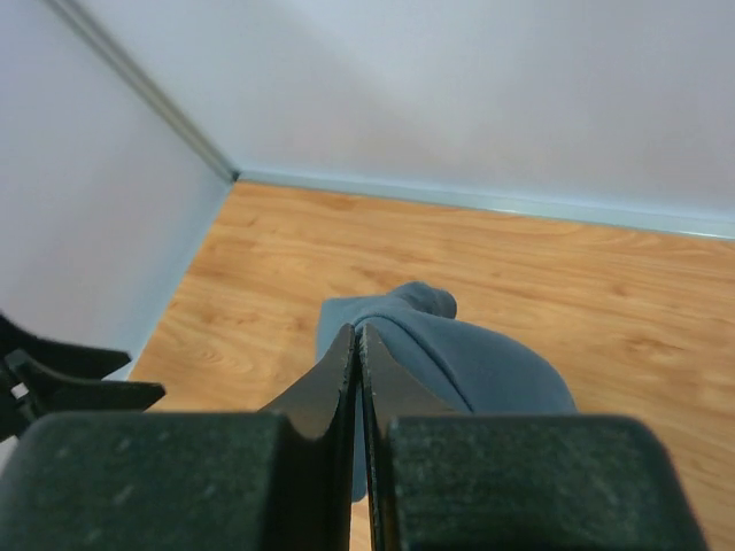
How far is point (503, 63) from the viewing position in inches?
17.95

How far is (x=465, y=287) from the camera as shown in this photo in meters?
0.614

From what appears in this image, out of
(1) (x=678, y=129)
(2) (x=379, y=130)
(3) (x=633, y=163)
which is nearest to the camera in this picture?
(1) (x=678, y=129)

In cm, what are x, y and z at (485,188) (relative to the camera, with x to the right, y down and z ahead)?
(18.1, -12.5, 65.6)

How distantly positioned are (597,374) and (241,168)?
0.743 metres

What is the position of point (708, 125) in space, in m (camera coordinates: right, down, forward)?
(0.337, -0.144, 0.428)

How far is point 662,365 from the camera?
0.486 m

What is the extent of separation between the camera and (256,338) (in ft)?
2.323

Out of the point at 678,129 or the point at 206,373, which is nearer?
the point at 678,129

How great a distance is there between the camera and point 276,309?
2.358ft

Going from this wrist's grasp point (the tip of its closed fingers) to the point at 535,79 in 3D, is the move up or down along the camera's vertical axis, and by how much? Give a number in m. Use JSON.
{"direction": "up", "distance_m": 0.222}

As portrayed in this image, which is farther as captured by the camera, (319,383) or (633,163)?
(633,163)

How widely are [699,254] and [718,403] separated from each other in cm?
17.5

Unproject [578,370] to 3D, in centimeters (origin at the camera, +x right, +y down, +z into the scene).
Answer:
(25.2, 11.3, 51.5)

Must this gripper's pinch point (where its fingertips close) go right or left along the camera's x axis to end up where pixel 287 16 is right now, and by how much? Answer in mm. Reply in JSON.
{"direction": "left", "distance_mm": 86}

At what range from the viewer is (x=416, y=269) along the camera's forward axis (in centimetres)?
65.7

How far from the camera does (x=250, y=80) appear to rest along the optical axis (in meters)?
0.646

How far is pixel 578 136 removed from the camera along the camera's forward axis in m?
0.502

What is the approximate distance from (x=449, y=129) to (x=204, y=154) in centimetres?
51.9

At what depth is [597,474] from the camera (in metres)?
0.031

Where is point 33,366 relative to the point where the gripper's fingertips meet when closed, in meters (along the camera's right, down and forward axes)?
(-0.223, 0.043, 0.151)

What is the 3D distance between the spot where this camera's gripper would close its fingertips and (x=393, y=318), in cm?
1.4

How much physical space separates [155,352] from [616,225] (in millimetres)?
747

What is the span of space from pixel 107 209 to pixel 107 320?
196 millimetres

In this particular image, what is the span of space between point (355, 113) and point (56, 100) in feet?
1.452

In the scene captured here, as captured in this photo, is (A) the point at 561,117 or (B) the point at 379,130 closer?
(A) the point at 561,117

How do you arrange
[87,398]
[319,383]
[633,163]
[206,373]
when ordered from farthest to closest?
1. [206,373]
2. [633,163]
3. [87,398]
4. [319,383]
